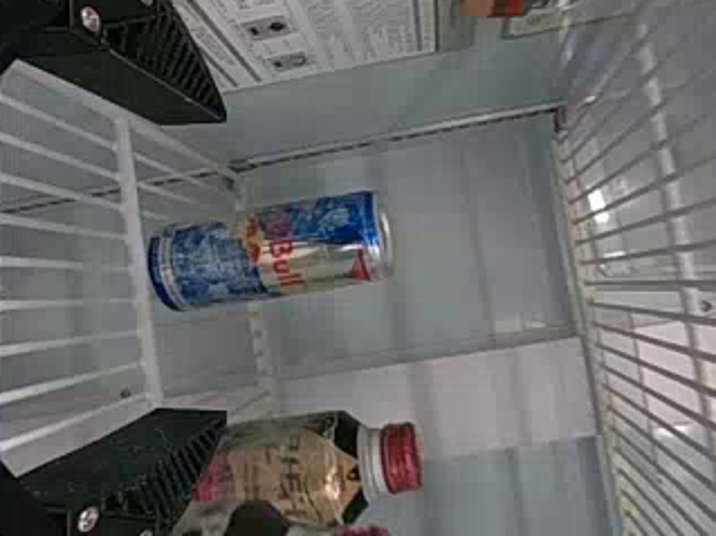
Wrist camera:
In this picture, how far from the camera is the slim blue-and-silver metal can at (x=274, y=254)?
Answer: 11 in
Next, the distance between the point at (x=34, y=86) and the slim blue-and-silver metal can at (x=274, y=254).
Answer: 5 in
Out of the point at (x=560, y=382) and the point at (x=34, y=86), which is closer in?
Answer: the point at (x=34, y=86)
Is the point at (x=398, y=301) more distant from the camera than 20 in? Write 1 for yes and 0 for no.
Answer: 0
